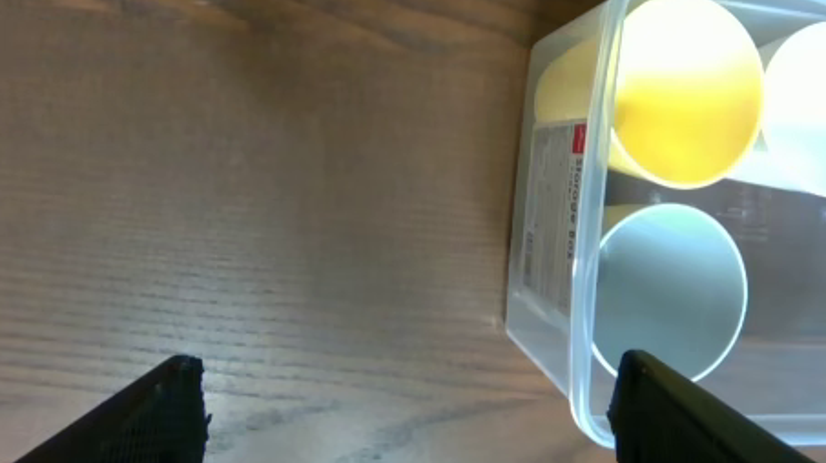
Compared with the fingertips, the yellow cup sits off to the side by 12.9 cm right.
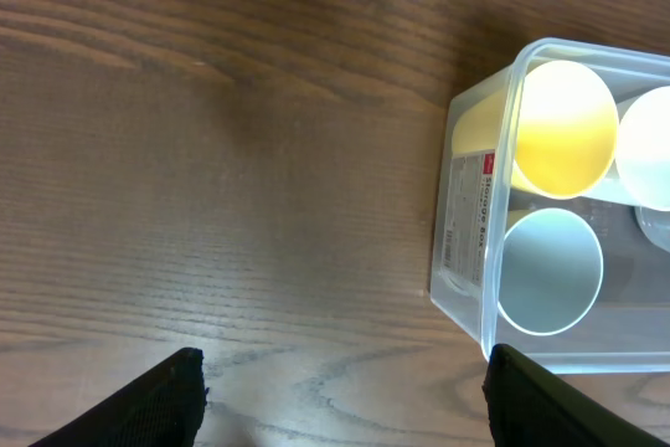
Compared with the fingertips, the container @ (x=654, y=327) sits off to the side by 27.1 cm right.
